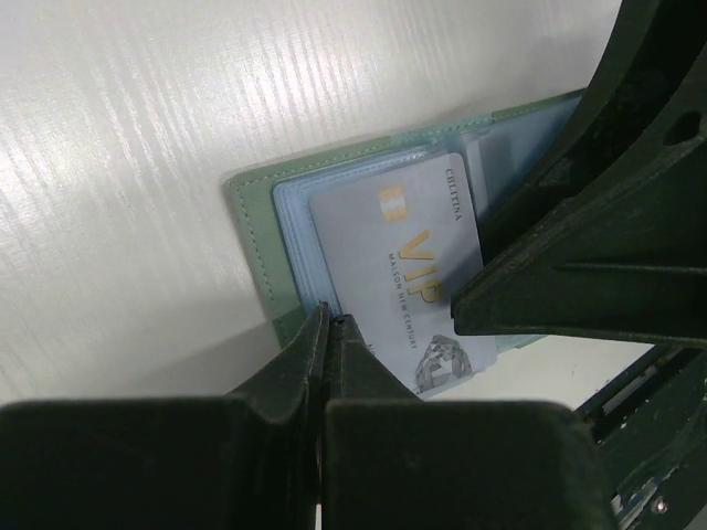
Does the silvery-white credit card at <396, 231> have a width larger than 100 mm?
no
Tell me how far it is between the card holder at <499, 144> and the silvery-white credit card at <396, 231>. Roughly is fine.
56 mm
